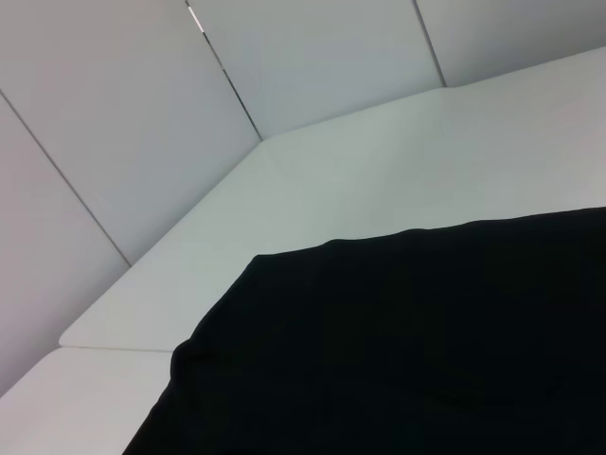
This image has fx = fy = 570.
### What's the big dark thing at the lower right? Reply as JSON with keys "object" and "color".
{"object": "cloth or fabric item", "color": "black"}

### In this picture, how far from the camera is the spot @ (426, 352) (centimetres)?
The scene depth at the spot @ (426, 352) is 44.4 cm.

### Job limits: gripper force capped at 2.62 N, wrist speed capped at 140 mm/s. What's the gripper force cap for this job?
2.62 N

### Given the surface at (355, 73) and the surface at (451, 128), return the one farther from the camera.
Between the surface at (355, 73) and the surface at (451, 128), the greater distance from the camera belongs to the surface at (355, 73).

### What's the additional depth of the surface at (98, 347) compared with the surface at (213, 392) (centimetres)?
The depth gap between the surface at (213, 392) and the farther surface at (98, 347) is 20.2 cm.

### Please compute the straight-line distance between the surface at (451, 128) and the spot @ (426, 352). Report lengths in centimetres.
In the real scene, the surface at (451, 128) and the spot @ (426, 352) are separated by 42.4 cm, point to point.

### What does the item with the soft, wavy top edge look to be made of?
It seems to be made of soft fabric.

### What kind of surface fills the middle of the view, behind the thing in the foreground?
It's a plain, smooth white surface with panels along its far edge.

